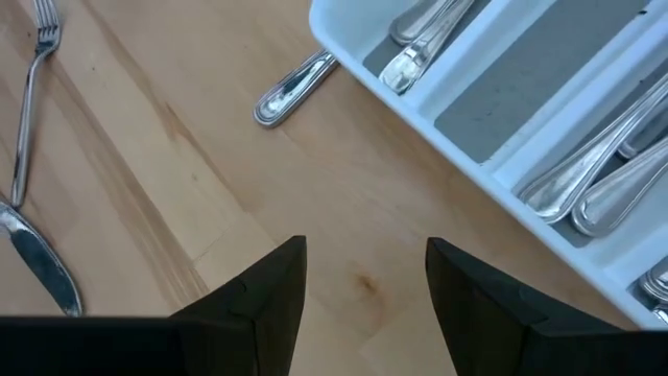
Do I correct left or right to get aligned with the fork at x=45, y=48?
Answer:
Left.
How far must the end effector travel sideways and vertically to aim directly at the slim silver handle at x=282, y=99?
Answer:
4.3 centimeters left and 3.5 centimeters up.
What's the distance from my viewpoint to the fork at x=45, y=48?
Answer:
26.5 centimeters.
What's the approach-axis offset to the slim silver handle at x=282, y=99 from the fingertips?
Answer:
11.6 centimeters.
